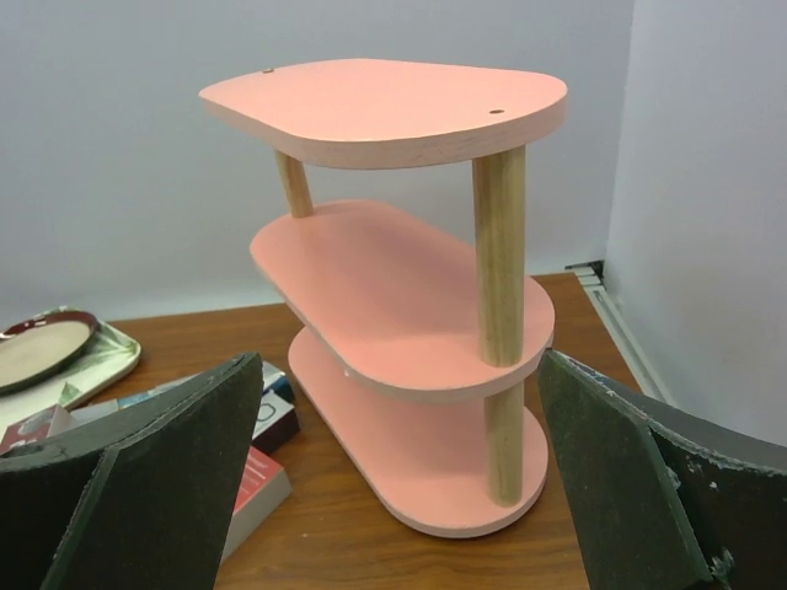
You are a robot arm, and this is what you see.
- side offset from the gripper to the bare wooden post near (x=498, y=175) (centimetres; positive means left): -5.2
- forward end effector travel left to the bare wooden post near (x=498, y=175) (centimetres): 13.5
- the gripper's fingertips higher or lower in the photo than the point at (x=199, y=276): lower
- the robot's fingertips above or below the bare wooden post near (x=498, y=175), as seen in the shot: below
